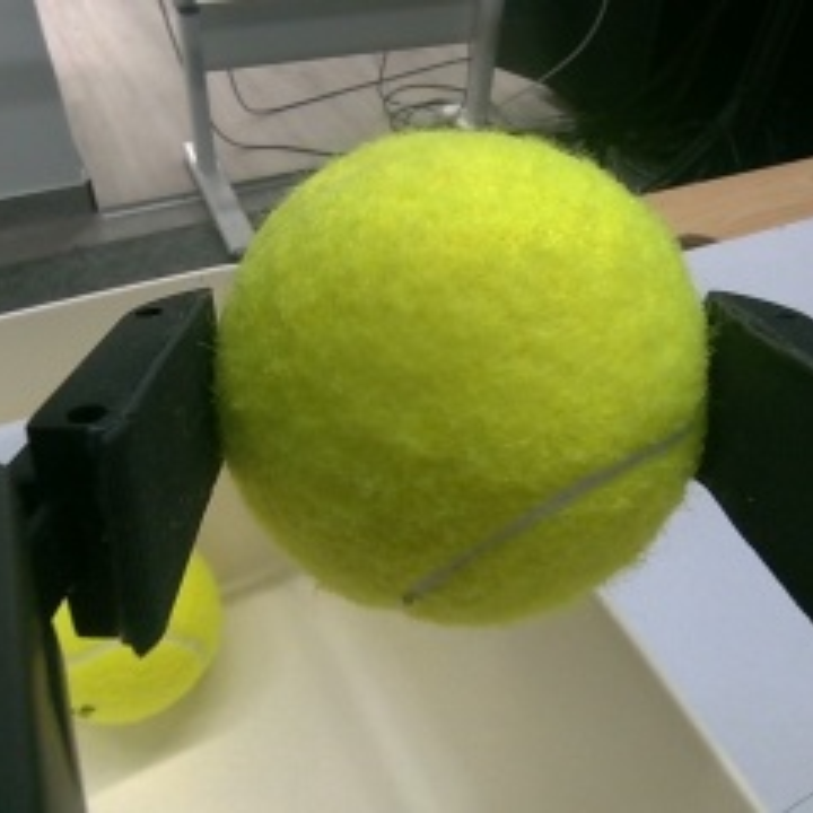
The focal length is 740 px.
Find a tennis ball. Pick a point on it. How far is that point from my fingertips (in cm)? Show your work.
Where the fingertips would meet: at (441, 374), depth ~ 10.8 cm
Tennis ball: at (462, 360), depth ~ 8.8 cm
Ahead = object depth - fingertip depth = 8.8 - 10.8 = -2.0 cm
Right of the fingertips ~ 0.2 cm
Down from the fingertips ~ -0.1 cm
Straight-line distance = sqrt(ahead**2 + right**2 + down**2) = sqrt((-2.0)**2 + 0.2**2 + (-0.1)**2) = 2.0 cm
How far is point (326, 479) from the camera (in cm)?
9.5
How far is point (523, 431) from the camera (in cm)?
8.9
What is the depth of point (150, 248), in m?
1.64
